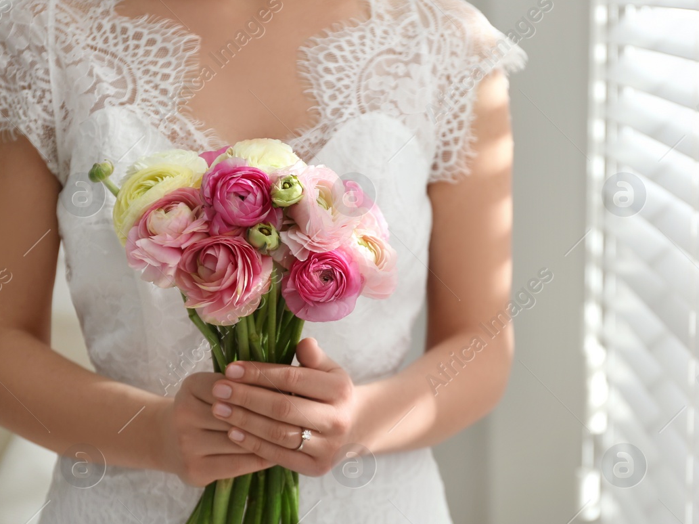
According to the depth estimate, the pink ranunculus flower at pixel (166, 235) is 72.8 centimetres from the camera.
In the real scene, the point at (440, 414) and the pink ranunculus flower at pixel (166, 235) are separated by 30.5 centimetres, point to point.
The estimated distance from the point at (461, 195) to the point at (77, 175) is 29.8 centimetres.
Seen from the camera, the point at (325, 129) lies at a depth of 92.3 centimetres.
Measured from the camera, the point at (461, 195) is 97.1 centimetres away.
